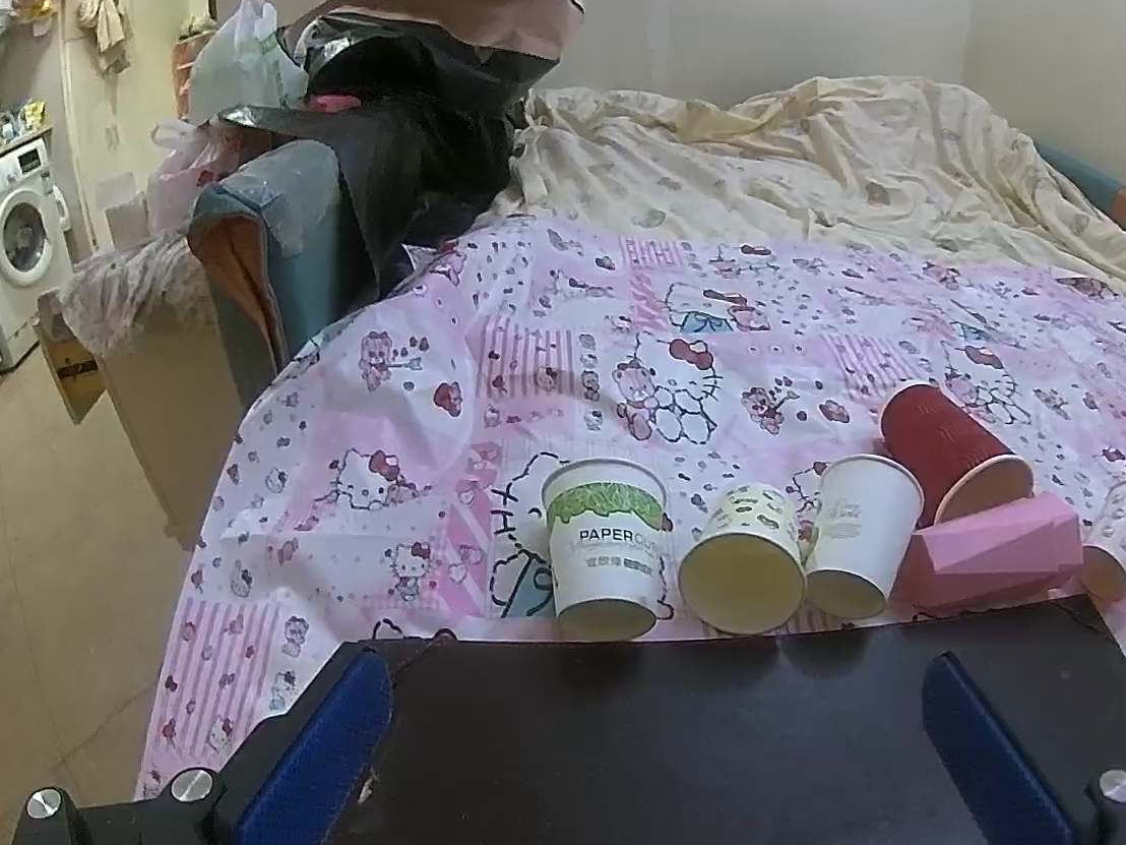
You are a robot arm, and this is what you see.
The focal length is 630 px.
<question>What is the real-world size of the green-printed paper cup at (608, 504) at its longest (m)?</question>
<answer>About 0.098 metres</answer>
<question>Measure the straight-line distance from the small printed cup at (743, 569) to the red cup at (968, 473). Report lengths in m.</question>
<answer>About 0.177 metres</answer>
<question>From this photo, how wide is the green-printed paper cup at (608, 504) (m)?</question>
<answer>About 0.059 metres</answer>
